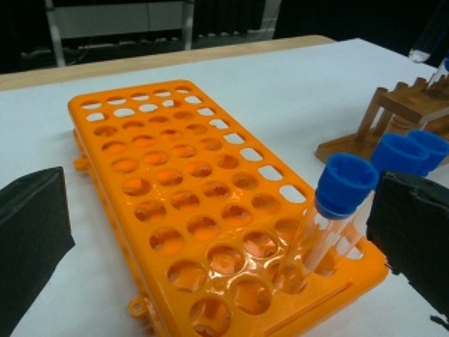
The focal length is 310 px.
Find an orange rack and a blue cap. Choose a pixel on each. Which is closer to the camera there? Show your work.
Orange rack: pixel (206, 200), depth: about 18.7 cm
Blue cap: pixel (348, 181), depth: about 10.0 cm
Depths: 10.0 < 18.7
Answer: blue cap
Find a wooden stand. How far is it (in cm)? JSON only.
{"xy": [421, 107], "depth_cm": 22.4}
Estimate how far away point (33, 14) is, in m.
1.858
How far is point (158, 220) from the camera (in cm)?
17.8
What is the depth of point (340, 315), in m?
0.189
